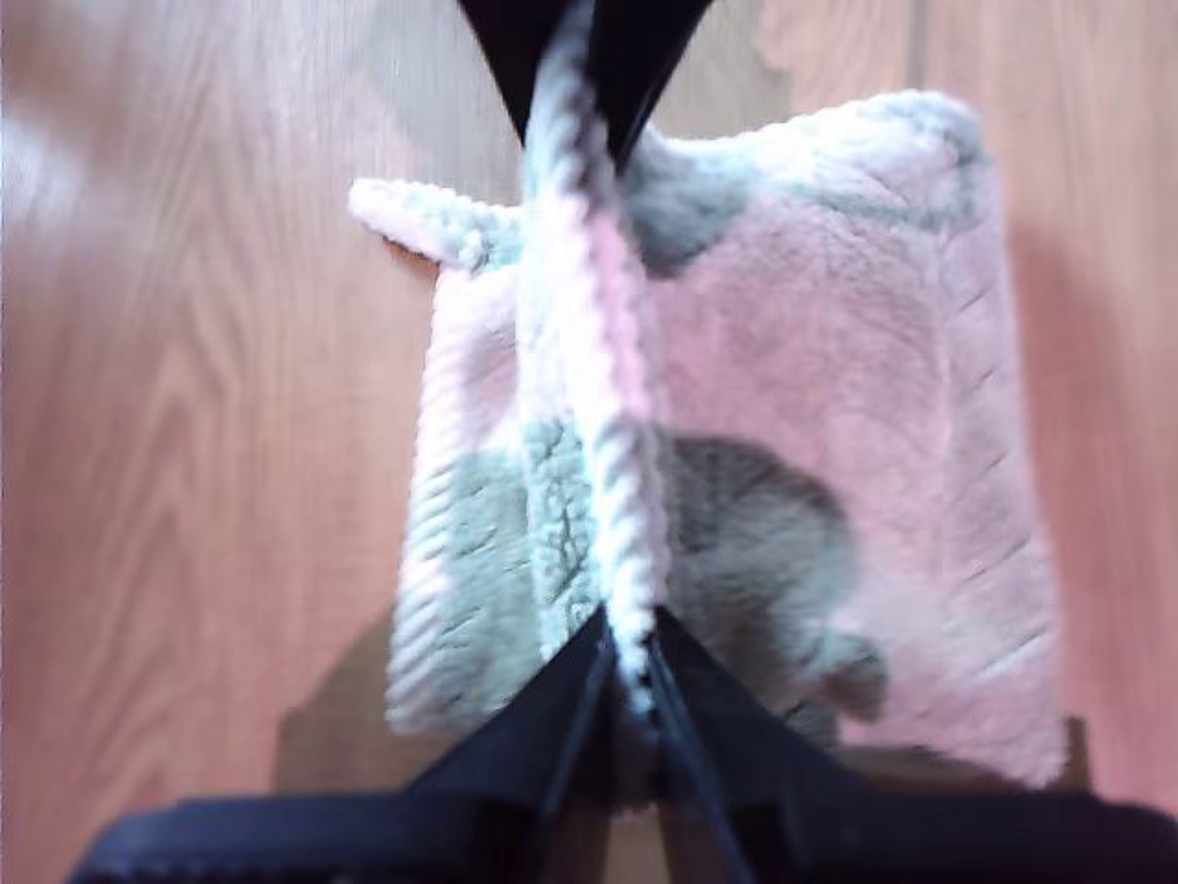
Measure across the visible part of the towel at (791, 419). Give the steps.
True size ≈ 14.9 cm
Edges: (418, 447), (1020, 402)
Size in pixels = √((1020 - 418)² + (447 - 402)²) = 604 px
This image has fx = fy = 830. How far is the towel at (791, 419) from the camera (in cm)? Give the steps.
Distance from the camera = focal length × true size / size in pixels = 830 × 14.9 / 604 = 20.5 cm
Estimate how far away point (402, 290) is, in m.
0.25
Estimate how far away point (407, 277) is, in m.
0.25
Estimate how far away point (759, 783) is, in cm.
8.0
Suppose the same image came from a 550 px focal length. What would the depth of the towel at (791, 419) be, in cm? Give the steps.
Distance from the camera = focal length × true size / size in pixels = 550 × 14.9 / 604 = 13.6 cm
